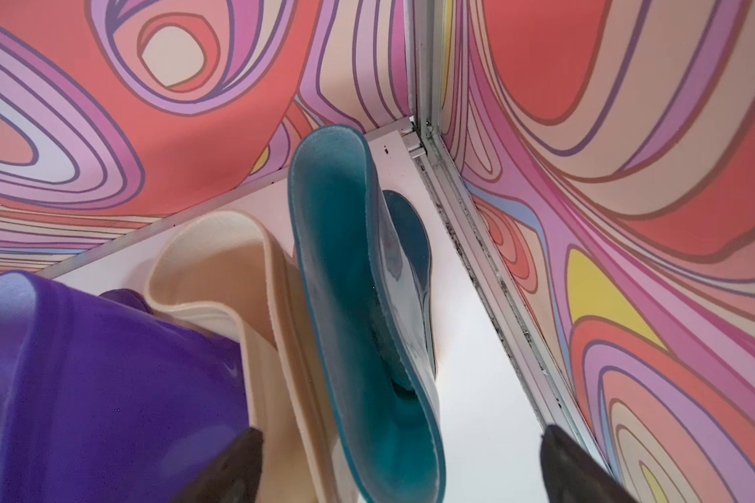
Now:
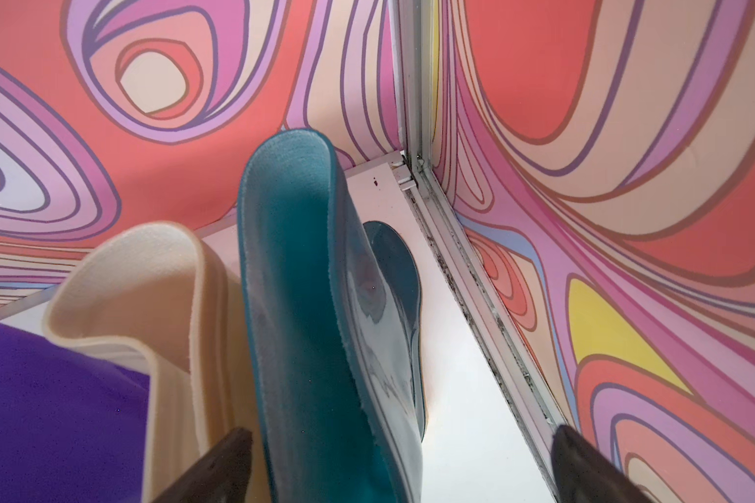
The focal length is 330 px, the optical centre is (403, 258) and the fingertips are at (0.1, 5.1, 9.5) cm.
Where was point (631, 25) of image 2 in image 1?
[637, 26]
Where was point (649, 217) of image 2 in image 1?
[641, 200]
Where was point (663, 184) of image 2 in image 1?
[655, 172]
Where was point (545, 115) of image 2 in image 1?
[554, 99]
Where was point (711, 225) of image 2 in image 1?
[692, 211]
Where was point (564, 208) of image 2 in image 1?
[567, 185]
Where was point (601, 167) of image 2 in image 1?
[603, 152]
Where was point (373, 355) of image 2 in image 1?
[400, 320]
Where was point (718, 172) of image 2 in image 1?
[701, 167]
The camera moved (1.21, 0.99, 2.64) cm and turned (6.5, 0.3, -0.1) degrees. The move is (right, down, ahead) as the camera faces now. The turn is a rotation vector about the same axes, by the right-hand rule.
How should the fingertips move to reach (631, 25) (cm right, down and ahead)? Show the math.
Same point in image 1: (637, 26)
Lens distortion: small
Without the rotation = (637, 26) rotated by (-6.5, -0.3, 0.1) degrees = (619, 79)
Shift in y = 79 − 25 = 54 px
Pixels from centre = 79 − 258 = -179 px
Depth = (focal length × move down − pixels from centre × move ahead) / shift = (330 × 0.99 − (-179) × 2.64) / 54 = (326.7 − (-472.56)) / 54 = 799.26 / 54 = 14.8 cm
Right of the camera ≈ 10.3 cm
Down from the camera ≈ -9.8 cm
Offset = (right, down, depth) − fingertips = (10.3, -9.8, 14.8) − (0.1, 5.1, 9.5) = (10.2, -14.9, 5.3) cm
Would the fingertips close on that exact spot? no
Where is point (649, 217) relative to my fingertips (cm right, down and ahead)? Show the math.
Same point in image 1: (641, 200)
Lens distortion: small
Without the rotation = (641, 200) rotated by (-6.5, -0.3, 0.1) degrees = (635, 239)
Shift in y = 239 − 217 = 22 px
Pixels from centre = 239 − 258 = -19 px
Depth = (focal length × move down − pixels from centre × move ahead) / shift = (330 × 0.99 − (-19) × 2.64) / 22 = (326.7 − (-50.16)) / 22 = 376.86 / 22 = 17.1 cm
Right of the camera = (x − centre x) × depth / focal length = (649 − 403) × 17.1 / 330 = 12.7 cm
Down from the camera = (y − centre y) × depth / focal length = (217 − 258) × 17.1 / 330 = -2.1 cm
Offset = (right, down, depth) − fingertips = (12.7, -2.1, 17.1) − (0.1, 5.1, 9.5) = (12.6, -7.2, 7.6) cm
Would the fingertips close on that exact spot? no
